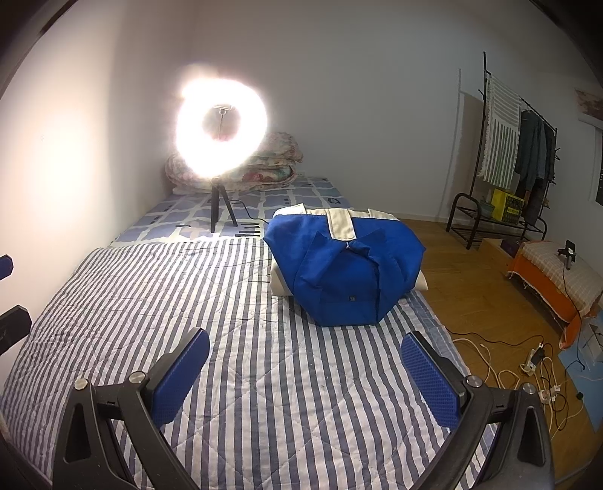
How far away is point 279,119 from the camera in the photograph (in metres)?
1.448

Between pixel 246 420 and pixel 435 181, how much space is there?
218.0 cm

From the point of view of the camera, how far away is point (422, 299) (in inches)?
19.41

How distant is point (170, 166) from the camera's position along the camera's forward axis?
3.355 feet

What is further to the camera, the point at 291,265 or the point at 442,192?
the point at 442,192

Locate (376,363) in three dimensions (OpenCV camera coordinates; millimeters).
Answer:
(122, 171, 343)

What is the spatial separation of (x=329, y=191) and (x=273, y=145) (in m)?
0.411

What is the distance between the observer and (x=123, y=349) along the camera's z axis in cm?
30.9

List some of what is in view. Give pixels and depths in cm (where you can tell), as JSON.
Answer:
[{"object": "floor cables", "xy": [527, 362]}, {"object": "striped quilt", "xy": [233, 331], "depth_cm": 39.1}, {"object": "ring light", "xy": [222, 130]}]

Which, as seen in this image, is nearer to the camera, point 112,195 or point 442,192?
point 112,195

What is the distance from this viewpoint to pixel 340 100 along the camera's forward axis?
141.5cm

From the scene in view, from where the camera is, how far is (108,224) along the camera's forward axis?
64.6 cm

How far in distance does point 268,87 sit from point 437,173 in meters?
1.582

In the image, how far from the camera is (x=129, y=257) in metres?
0.562

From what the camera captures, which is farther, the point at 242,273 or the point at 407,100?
the point at 407,100

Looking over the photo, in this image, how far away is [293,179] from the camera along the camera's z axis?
1.239 meters

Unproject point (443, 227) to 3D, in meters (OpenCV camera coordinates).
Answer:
(1.299, -0.295, 1.834)

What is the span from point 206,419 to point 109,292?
1.382 feet
